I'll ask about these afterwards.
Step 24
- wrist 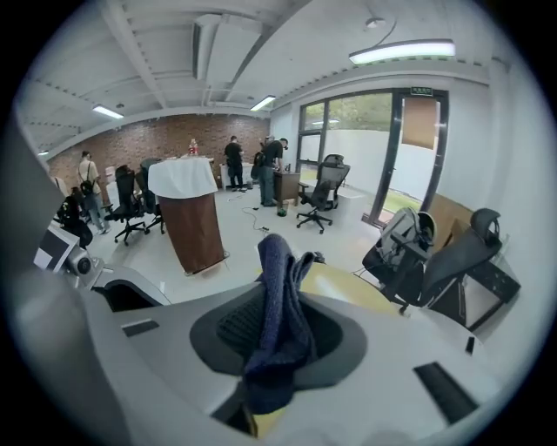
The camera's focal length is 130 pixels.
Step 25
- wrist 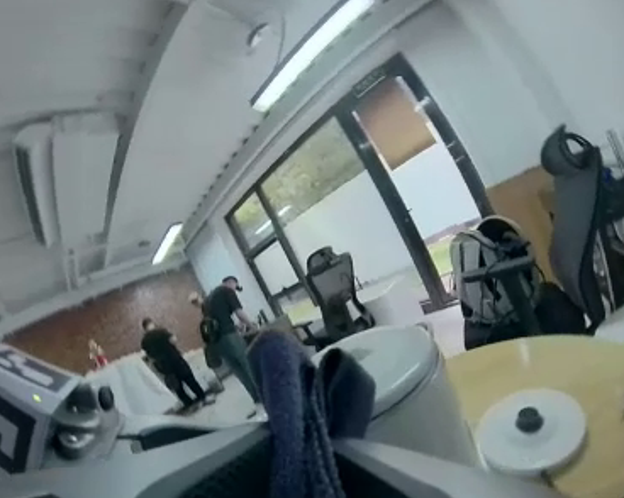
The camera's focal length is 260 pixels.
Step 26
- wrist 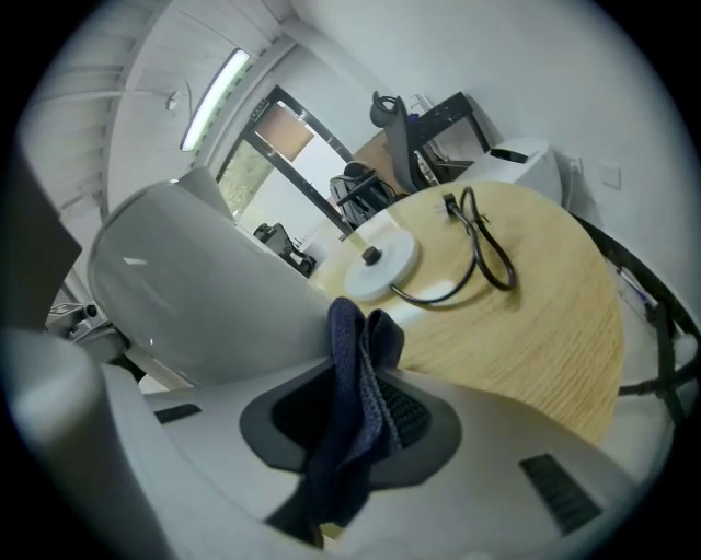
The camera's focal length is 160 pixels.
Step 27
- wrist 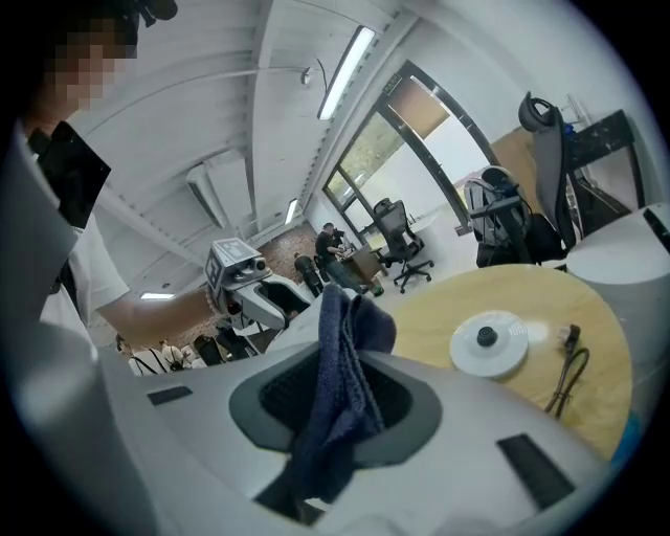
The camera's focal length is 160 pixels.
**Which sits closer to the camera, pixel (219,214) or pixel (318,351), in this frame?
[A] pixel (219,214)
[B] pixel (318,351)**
[B] pixel (318,351)

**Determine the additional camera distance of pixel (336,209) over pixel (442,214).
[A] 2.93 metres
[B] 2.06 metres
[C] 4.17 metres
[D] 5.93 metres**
[B] 2.06 metres

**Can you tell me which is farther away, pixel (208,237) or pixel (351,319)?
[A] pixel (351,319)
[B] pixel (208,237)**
[B] pixel (208,237)

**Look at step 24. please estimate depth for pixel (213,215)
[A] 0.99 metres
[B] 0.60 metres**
[A] 0.99 metres

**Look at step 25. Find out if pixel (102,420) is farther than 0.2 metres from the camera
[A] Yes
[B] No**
[B] No

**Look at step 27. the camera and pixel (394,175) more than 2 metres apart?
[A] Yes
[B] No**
[A] Yes

